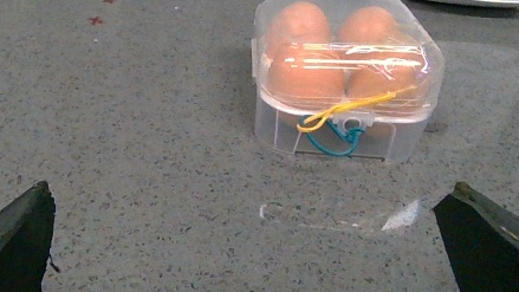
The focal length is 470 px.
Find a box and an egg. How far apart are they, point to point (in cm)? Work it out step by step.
Box: pixel (348, 69), depth ≈ 24.7 cm
Egg: pixel (303, 23), depth ≈ 28.9 cm
Gap across the image ≈ 3.4 cm
Depth gap = 28.9 - 24.7 = 4.2 cm
Straight-line distance = √(gap across the image² + depth gap²) = √(3.4² + 4.2²) = 5.4 cm
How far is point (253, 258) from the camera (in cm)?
20.9
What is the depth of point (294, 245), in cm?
21.6
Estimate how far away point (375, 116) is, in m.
0.252
